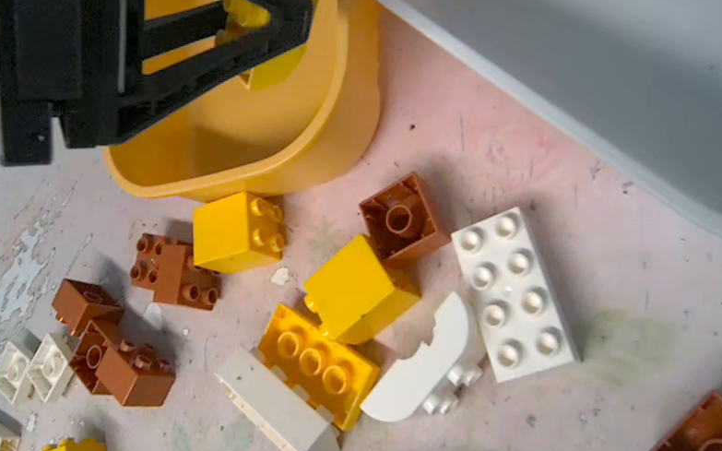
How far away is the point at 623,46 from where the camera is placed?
11.44 inches

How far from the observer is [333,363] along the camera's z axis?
310 mm

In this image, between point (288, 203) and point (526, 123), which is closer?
point (526, 123)

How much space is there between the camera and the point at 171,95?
0.191 metres

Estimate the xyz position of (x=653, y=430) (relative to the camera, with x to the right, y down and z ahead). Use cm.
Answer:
(10.9, 7.2, 25.9)

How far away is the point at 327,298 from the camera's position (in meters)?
0.297

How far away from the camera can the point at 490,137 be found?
0.312 meters

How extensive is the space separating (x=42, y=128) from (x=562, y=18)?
0.242 m

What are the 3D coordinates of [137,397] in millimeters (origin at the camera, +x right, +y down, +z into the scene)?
(-130, 93, 352)

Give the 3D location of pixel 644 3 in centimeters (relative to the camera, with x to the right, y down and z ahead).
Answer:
(12.4, -9.3, 29.1)

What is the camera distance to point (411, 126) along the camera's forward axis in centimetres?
33.2

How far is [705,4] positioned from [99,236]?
375 mm

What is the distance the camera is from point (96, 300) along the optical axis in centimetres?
39.2

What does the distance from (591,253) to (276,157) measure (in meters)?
0.142

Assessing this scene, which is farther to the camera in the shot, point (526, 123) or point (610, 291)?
point (526, 123)

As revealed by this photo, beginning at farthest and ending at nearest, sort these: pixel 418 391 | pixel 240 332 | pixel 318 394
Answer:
pixel 240 332, pixel 318 394, pixel 418 391

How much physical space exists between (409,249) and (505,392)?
70 mm

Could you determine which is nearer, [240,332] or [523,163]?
[523,163]

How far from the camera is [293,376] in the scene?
324 millimetres

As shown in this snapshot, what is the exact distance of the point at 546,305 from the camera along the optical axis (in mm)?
265

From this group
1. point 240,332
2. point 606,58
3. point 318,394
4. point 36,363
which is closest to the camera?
point 606,58

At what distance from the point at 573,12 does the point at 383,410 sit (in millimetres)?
193

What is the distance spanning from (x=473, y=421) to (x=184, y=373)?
6.81 inches
